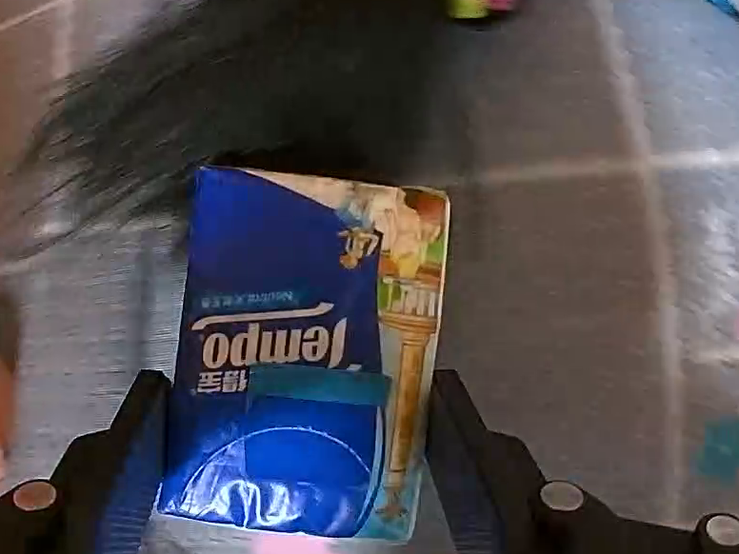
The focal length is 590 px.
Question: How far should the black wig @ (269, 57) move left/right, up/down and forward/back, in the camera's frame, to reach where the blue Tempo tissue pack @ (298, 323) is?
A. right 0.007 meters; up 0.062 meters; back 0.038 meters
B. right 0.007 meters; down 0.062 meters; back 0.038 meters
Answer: B

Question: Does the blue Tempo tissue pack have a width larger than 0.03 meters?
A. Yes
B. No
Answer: A

